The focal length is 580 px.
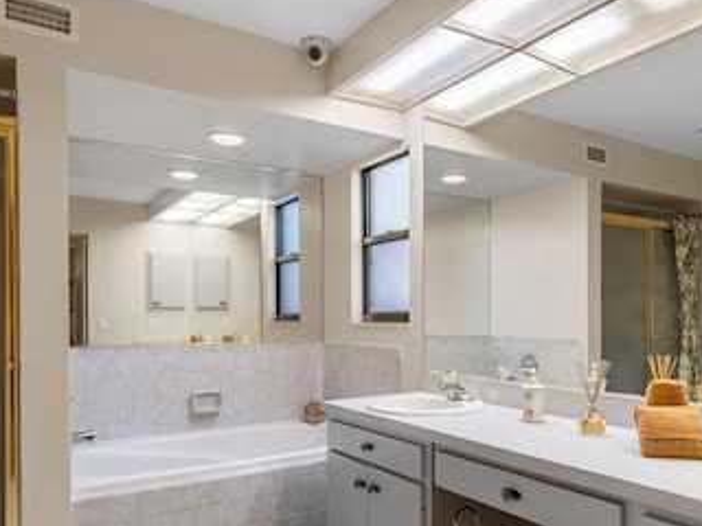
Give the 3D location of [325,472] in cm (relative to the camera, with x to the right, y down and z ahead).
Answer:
(-11, 102, 276)

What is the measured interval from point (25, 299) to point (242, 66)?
131 cm

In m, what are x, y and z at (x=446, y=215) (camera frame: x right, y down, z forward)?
(0.47, -0.21, 2.73)

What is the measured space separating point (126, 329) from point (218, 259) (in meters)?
0.69

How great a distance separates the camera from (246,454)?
11.4 feet

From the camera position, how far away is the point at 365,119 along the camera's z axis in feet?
9.78

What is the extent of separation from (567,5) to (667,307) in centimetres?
108

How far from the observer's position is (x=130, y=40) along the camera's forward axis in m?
2.56

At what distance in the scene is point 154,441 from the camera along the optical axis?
328 cm

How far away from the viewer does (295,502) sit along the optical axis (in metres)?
2.75

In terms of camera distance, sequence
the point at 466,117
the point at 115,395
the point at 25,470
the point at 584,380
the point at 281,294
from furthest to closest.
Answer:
the point at 281,294
the point at 115,395
the point at 466,117
the point at 25,470
the point at 584,380

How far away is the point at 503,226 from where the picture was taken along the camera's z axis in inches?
96.2

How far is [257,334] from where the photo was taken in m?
3.78

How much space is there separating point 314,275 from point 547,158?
1.90 m

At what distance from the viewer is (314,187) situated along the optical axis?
12.6ft

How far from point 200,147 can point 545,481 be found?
8.81 feet

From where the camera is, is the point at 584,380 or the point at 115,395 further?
the point at 115,395

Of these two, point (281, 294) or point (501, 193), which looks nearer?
point (501, 193)

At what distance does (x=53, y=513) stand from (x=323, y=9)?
227 cm

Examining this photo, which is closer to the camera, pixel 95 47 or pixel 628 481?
pixel 628 481

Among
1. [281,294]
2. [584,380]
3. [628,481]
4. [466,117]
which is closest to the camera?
[628,481]

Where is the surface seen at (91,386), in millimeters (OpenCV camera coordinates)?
(-1345, 673, 3243)

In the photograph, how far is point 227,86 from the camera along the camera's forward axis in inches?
107
